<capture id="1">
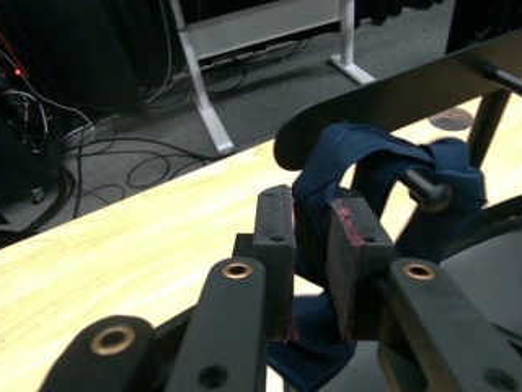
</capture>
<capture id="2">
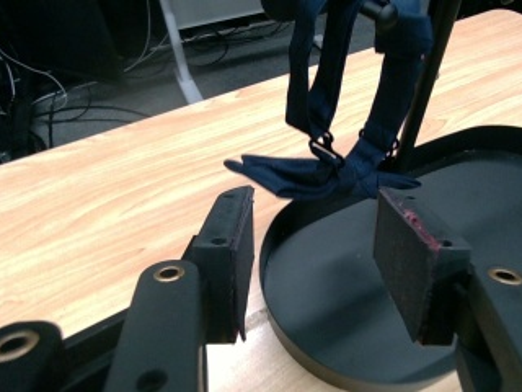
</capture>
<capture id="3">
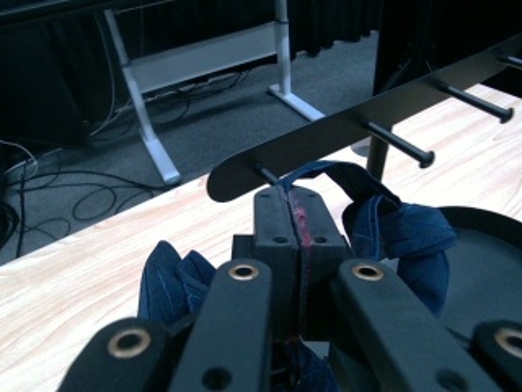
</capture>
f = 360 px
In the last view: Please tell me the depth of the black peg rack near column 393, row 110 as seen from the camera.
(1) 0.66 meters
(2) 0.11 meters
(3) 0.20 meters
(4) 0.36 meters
3

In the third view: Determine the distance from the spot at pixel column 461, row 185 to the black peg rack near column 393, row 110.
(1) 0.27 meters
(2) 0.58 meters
1

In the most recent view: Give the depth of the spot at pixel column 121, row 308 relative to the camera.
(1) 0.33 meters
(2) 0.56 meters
1

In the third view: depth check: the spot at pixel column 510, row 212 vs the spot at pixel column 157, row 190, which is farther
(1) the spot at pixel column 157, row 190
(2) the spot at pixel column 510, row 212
1

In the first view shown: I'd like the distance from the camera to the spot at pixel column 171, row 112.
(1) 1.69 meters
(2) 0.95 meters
1

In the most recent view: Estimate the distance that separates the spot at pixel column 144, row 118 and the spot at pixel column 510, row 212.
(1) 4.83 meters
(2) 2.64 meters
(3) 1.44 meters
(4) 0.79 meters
3

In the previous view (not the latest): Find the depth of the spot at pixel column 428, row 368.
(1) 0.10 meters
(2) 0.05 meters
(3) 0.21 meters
3

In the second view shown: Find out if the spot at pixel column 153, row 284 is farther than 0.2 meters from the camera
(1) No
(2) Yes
1

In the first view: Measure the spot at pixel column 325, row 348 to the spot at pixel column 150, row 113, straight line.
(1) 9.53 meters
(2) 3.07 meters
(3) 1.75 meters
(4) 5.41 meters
3

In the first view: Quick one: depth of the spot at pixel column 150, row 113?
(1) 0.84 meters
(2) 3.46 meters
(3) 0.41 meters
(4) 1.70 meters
4

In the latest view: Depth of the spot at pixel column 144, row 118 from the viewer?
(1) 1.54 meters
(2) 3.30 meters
1

